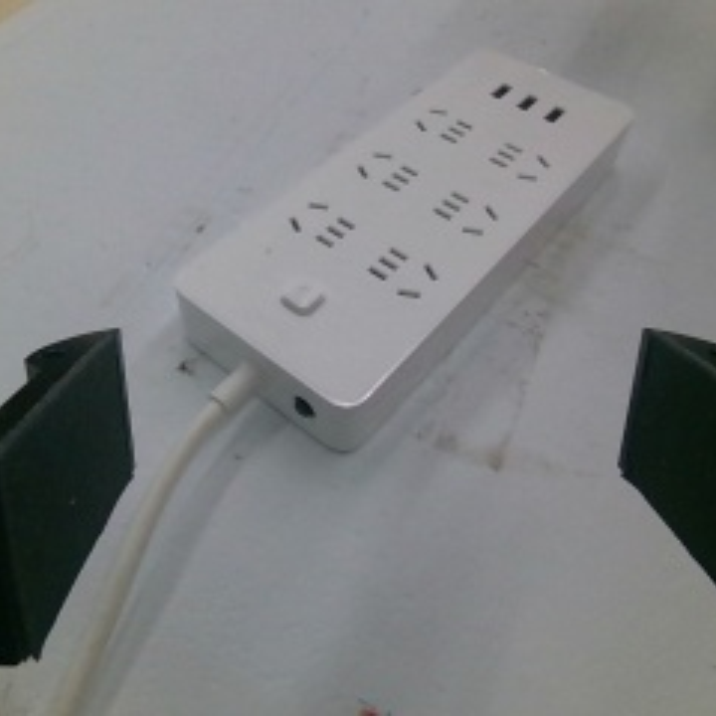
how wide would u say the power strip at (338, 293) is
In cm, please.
9 cm
